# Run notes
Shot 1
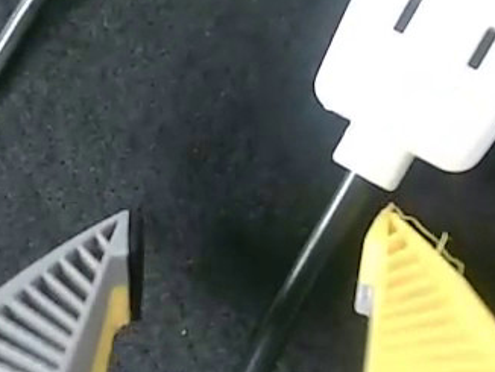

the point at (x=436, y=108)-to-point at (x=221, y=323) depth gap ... 0.027 meters
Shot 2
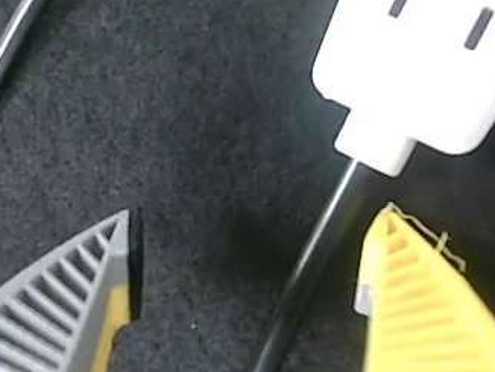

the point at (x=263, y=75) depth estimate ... 0.131 meters
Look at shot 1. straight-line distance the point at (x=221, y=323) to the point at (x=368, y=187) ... 0.039 meters
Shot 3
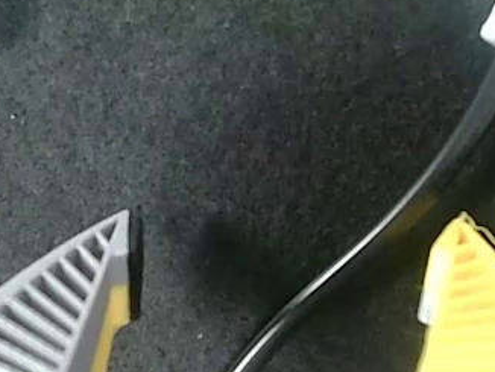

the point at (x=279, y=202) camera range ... 0.133 meters
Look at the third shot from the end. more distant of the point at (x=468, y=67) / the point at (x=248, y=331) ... the point at (x=248, y=331)
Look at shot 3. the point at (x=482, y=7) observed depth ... 0.123 meters
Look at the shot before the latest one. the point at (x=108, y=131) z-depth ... 0.139 meters
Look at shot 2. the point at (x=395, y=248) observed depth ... 0.113 meters
